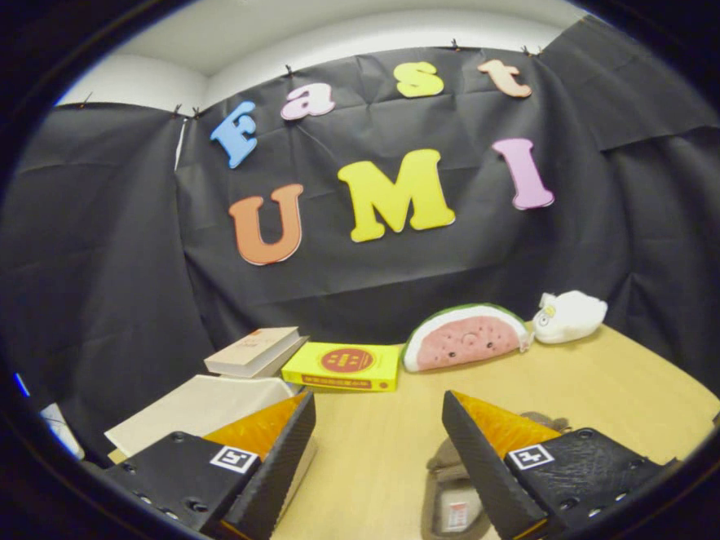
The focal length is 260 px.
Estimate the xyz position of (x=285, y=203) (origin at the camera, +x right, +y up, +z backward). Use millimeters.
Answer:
(-293, 296, -969)

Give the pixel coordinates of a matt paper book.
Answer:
(256, 350)

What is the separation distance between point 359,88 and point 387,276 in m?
0.94

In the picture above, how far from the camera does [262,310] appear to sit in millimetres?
987

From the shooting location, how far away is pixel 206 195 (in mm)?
1049

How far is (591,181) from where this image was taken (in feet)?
2.14

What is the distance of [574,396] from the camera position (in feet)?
0.94

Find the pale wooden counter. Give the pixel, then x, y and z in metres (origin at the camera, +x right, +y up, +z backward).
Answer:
(590,387), at (0.413, -0.247, -0.284)

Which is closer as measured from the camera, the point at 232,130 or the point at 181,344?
the point at 181,344

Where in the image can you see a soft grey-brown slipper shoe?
(456, 502)

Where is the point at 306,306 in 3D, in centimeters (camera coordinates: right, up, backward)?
(-20.0, -15.2, -95.1)

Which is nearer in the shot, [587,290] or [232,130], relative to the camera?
[587,290]

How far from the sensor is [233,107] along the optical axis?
1035 mm

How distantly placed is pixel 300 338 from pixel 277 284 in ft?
1.02

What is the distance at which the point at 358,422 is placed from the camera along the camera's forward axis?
40.5 cm

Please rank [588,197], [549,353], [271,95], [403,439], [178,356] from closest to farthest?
[403,439] < [549,353] < [588,197] < [178,356] < [271,95]

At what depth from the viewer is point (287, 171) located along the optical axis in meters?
0.97

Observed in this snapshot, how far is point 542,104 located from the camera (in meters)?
0.66

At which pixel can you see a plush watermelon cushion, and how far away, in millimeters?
(464, 338), 530 millimeters

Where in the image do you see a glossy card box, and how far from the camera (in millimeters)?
(346, 365), 558 millimeters

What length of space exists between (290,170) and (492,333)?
96.1cm

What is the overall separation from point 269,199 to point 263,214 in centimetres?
7.2
